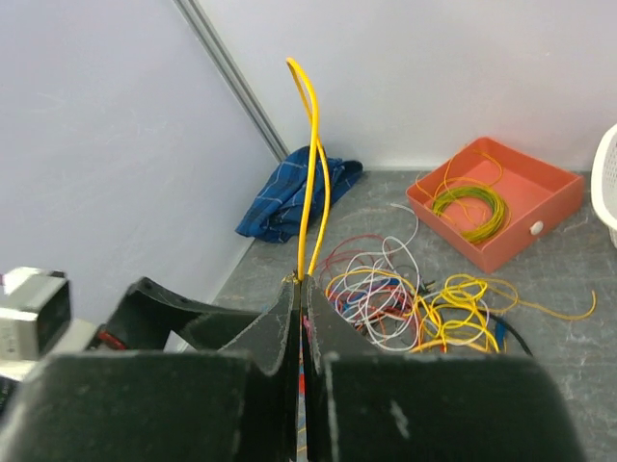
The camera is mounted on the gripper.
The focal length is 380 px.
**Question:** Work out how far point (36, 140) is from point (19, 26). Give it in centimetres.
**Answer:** Around 16.7 cm, point to point.

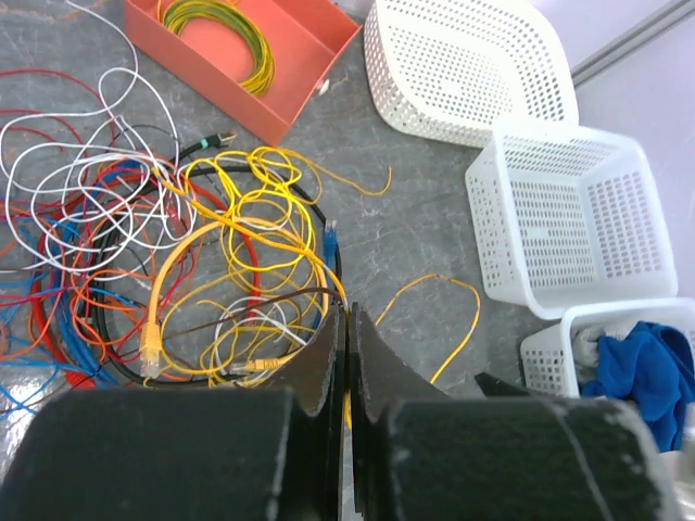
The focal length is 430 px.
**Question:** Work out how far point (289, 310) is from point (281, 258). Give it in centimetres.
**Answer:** Around 5.8 cm, point to point.

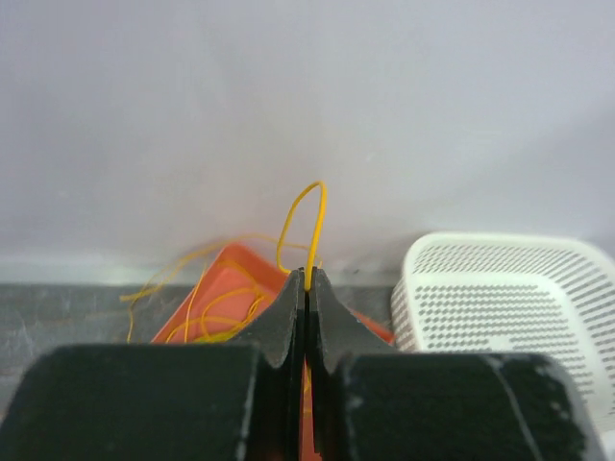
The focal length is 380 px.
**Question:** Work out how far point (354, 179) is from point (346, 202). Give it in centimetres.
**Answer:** Around 3.5 cm, point to point.

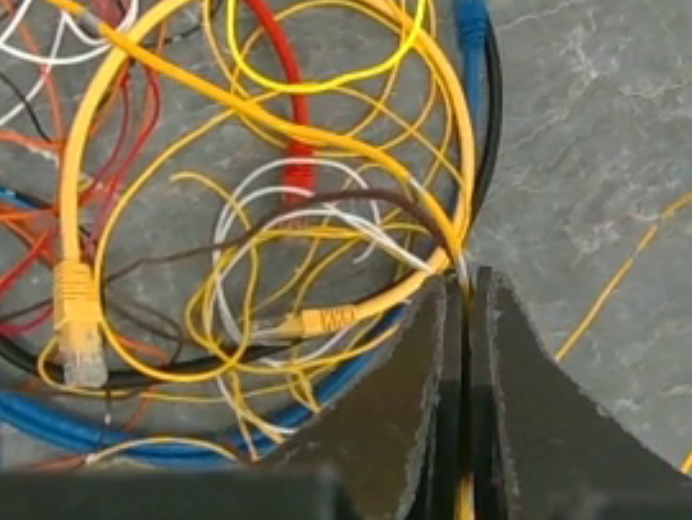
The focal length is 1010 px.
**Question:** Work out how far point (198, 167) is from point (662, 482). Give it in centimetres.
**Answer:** Around 36.8 cm, point to point.

